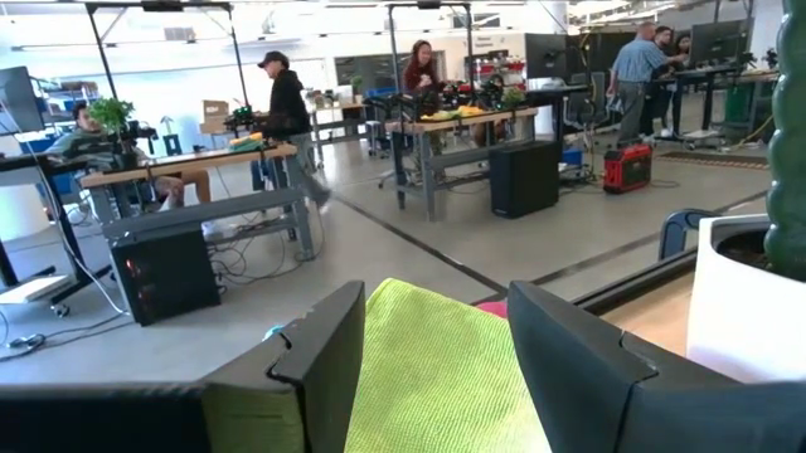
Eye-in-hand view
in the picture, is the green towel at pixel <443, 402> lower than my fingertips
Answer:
yes
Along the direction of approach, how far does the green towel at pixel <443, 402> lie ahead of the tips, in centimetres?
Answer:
8.1 centimetres
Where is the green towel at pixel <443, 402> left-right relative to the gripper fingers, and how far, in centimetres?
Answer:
right: 1.0 centimetres
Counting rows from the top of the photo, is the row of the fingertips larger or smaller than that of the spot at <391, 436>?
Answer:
smaller
